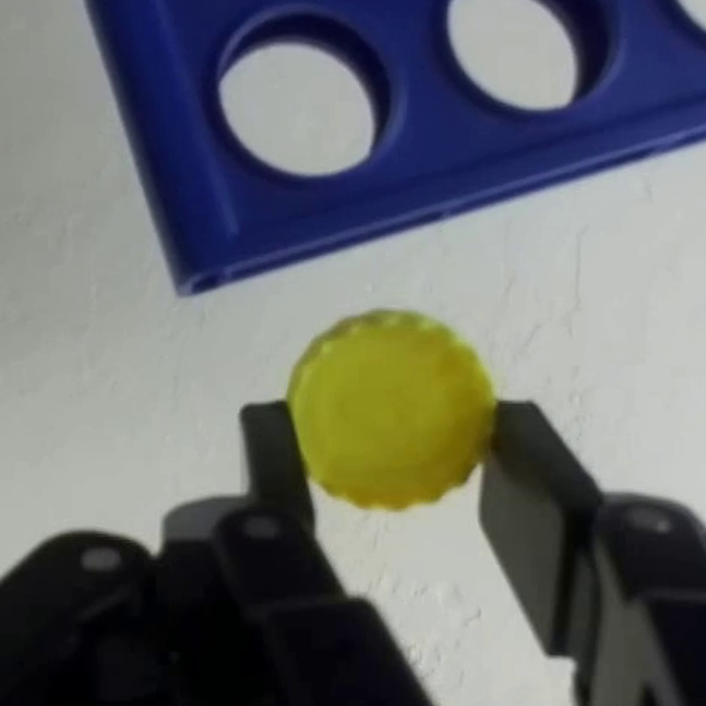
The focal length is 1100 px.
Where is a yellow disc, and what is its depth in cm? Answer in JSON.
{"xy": [394, 401], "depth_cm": 16.1}
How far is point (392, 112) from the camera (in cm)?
15.9
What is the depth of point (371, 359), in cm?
16.1
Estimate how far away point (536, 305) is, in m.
0.401
